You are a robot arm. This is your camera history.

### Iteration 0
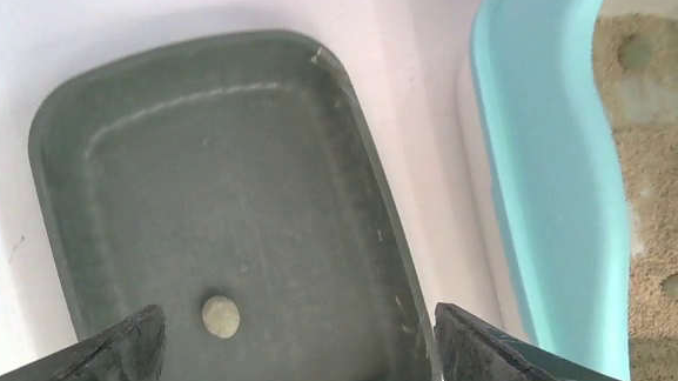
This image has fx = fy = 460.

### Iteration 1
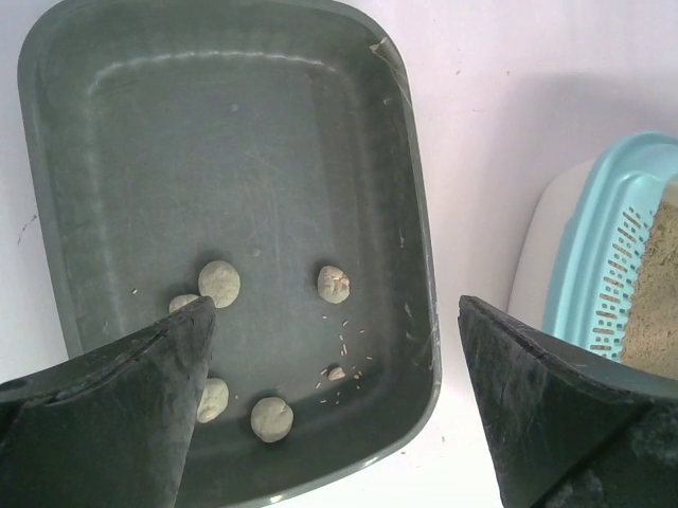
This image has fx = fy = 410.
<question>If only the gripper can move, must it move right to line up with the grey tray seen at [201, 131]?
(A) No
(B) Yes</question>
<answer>A</answer>
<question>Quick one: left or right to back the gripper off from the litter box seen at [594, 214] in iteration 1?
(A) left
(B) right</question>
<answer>A</answer>
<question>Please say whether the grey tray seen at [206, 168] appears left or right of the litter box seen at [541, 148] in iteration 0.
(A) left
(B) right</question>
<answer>A</answer>
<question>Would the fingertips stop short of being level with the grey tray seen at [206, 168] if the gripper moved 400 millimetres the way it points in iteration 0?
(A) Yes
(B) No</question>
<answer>B</answer>
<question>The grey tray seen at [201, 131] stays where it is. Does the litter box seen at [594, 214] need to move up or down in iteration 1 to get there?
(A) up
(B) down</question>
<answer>A</answer>
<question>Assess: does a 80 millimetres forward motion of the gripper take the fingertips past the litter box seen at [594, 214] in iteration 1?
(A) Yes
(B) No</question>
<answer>B</answer>
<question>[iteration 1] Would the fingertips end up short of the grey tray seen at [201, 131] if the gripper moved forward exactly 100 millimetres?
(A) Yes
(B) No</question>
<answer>A</answer>
